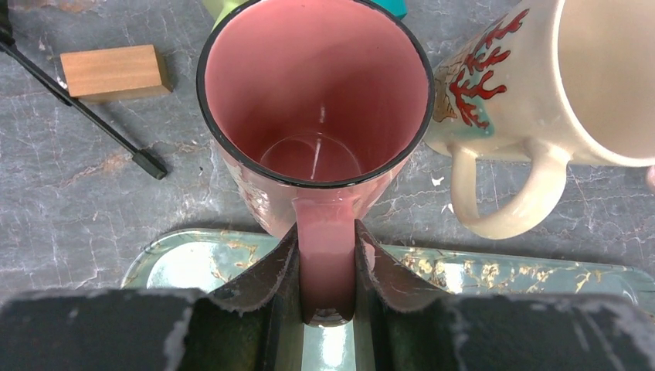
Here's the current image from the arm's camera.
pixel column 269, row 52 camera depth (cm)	14.7
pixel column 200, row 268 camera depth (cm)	22.8
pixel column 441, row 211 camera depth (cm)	26.9
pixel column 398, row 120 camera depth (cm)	14.7
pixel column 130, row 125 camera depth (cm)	21.8
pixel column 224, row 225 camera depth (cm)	23.4
